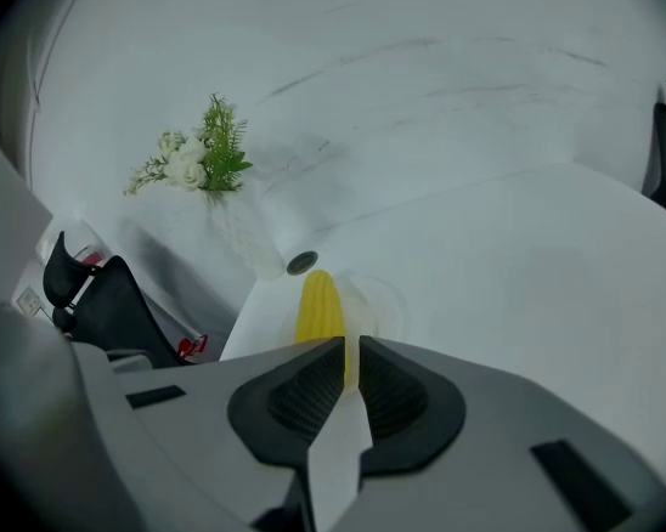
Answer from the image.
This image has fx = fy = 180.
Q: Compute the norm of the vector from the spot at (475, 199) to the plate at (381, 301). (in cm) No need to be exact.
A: 28
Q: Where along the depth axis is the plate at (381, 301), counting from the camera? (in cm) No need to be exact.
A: 22
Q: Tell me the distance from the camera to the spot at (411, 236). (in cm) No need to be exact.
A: 29
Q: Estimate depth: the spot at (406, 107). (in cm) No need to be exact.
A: 25
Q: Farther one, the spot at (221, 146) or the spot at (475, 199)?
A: spot at (475, 199)
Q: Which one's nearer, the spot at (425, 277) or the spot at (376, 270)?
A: spot at (425, 277)
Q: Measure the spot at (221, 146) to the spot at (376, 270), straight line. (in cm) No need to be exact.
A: 29
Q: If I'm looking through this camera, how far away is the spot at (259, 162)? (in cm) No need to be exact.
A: 35
